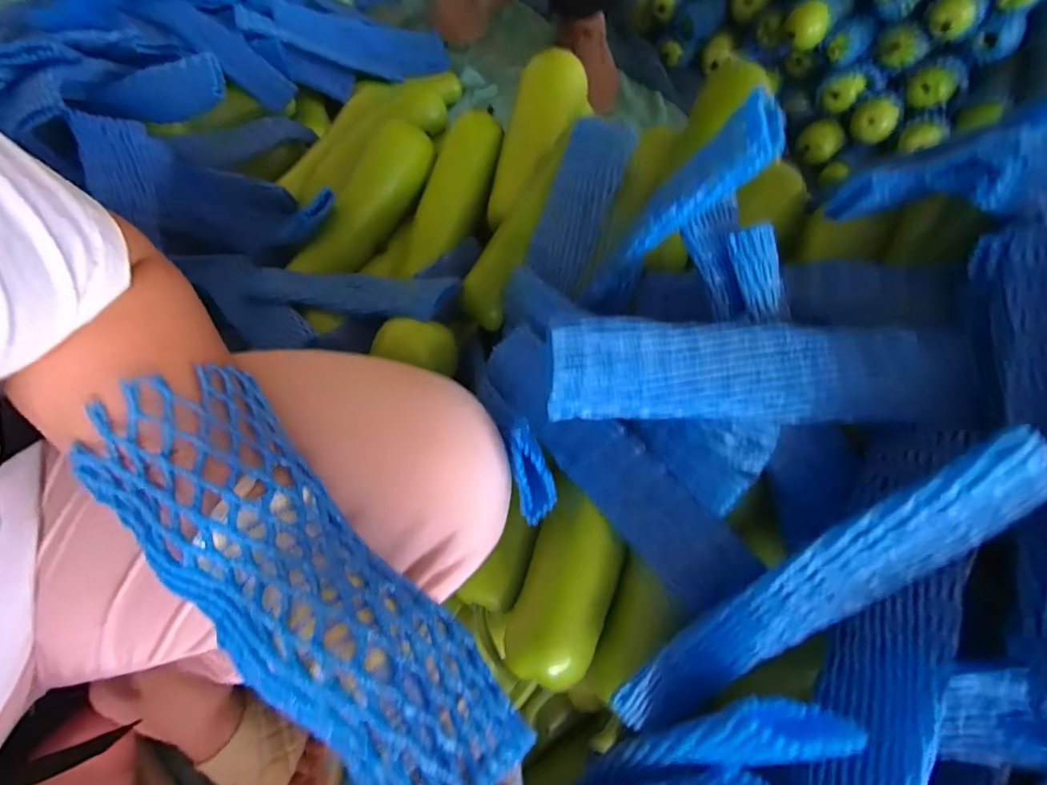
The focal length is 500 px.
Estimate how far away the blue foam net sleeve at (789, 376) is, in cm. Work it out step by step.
Endpoints: (553, 368), (972, 374)
Physical size ≈ 23.2 cm
Size in the image = √((972 - 553)² + (374 - 368)²) = 419 px
Distance = focal length × physical size / size in the image = 500 × 23.2 / 419 = 27.7 cm
